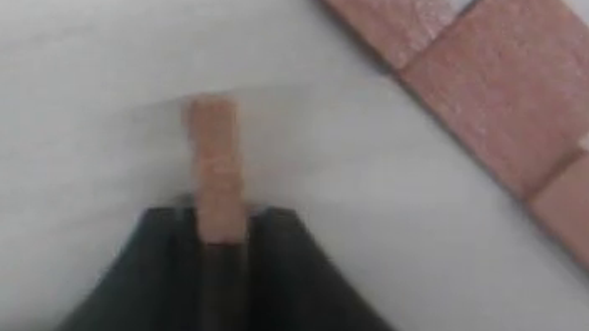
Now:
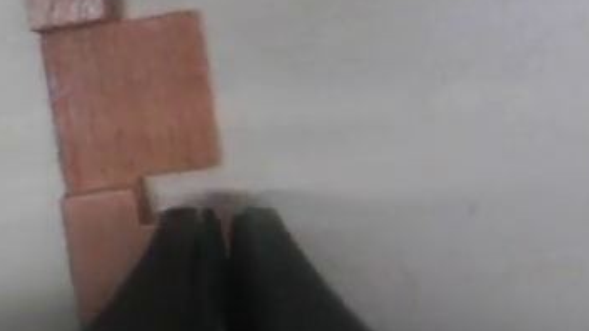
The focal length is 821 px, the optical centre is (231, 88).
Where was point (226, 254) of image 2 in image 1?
on the gripper
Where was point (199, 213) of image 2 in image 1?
on the gripper
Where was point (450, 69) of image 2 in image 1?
out of view
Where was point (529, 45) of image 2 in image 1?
out of view
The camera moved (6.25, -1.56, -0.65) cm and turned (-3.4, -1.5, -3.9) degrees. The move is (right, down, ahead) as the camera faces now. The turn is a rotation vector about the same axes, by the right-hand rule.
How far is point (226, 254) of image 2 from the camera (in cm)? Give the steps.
Match in image 1: it moves with the camera, so can't triangulate
Depth ≈ 10.9 cm
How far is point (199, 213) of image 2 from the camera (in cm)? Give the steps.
Match in image 1: it moves with the camera, so can't triangulate
Depth ≈ 11.4 cm
